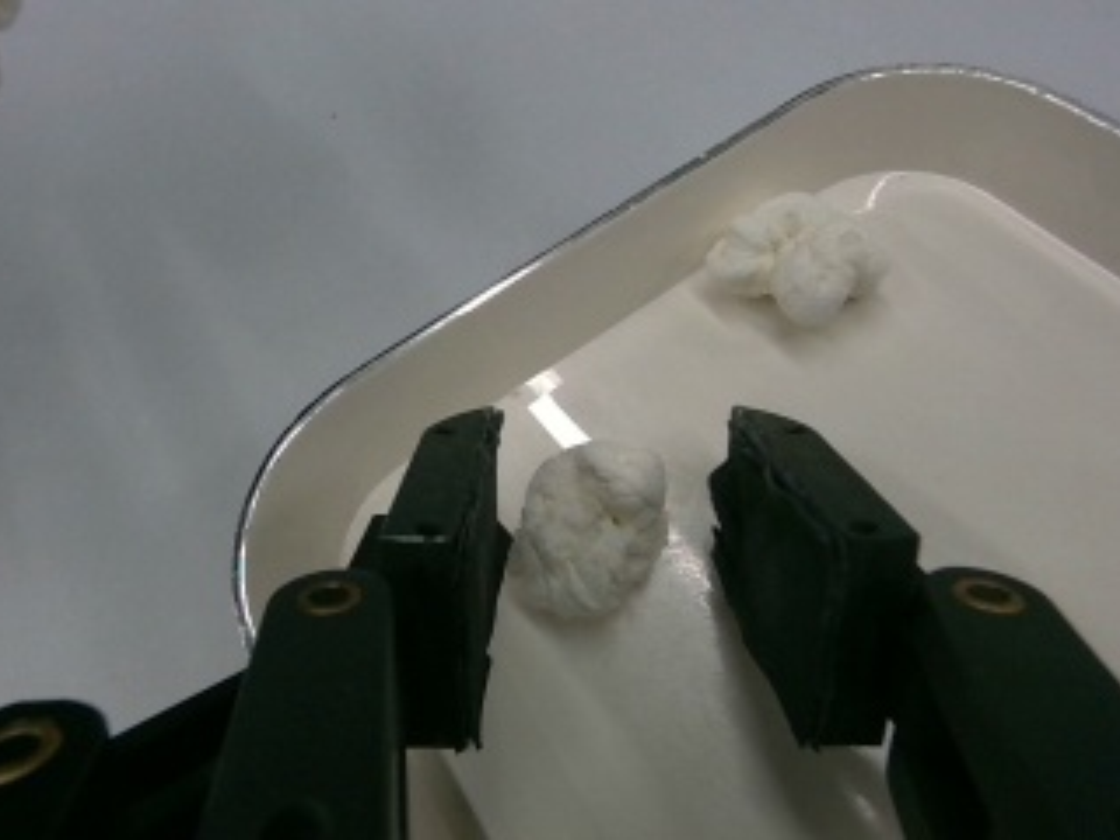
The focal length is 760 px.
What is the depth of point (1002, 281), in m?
0.127
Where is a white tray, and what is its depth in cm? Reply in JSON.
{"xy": [386, 376], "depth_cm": 11.8}
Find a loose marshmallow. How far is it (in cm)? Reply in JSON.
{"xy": [589, 526], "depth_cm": 10.6}
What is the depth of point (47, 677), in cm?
12.1
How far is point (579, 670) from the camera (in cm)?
10.7
